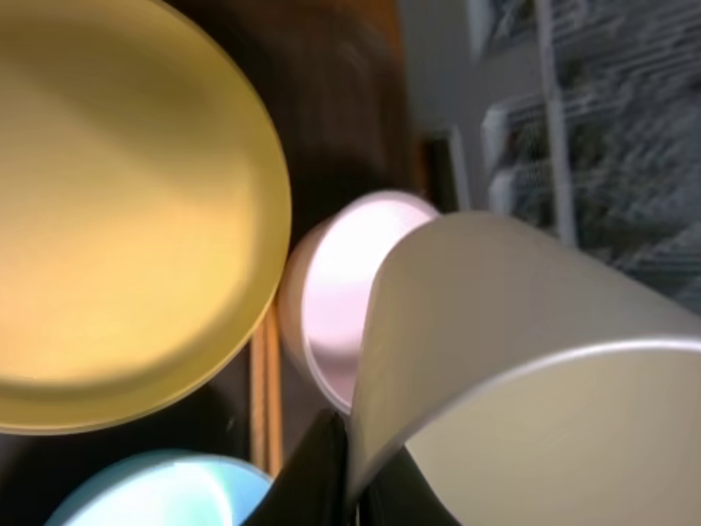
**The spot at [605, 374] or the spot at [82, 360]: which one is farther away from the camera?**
the spot at [82, 360]

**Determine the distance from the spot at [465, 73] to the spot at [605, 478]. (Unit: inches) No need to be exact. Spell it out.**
ten inches

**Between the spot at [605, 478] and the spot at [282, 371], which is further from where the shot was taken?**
the spot at [282, 371]

